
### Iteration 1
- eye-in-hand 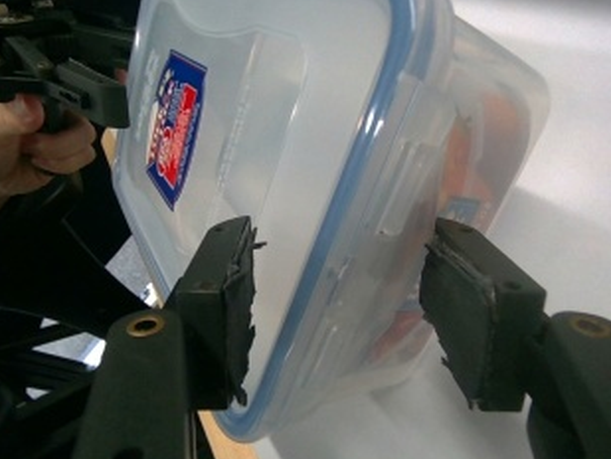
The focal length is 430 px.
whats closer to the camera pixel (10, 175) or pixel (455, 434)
Pixel (455, 434).
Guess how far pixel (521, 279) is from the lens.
Approx. 7.1 centimeters.
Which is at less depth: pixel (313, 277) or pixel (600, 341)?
Pixel (600, 341).

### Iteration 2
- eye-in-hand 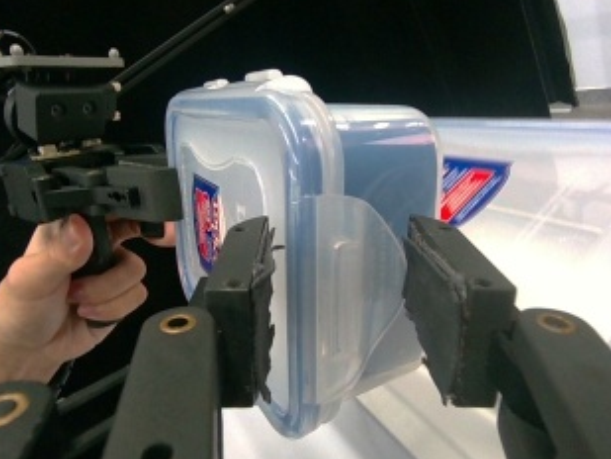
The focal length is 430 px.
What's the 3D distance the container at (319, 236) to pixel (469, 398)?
Approx. 4.3 centimeters.
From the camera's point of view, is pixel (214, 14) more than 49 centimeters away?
Yes.
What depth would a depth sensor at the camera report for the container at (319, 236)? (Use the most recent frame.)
Approx. 9.5 centimeters.
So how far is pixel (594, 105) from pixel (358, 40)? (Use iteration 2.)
Approx. 103.3 centimeters.
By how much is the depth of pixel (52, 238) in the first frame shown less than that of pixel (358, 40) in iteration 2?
90.2 centimeters.
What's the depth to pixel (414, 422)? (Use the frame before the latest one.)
Approx. 14.7 centimeters.
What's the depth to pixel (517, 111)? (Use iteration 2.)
Approx. 136.9 centimeters.
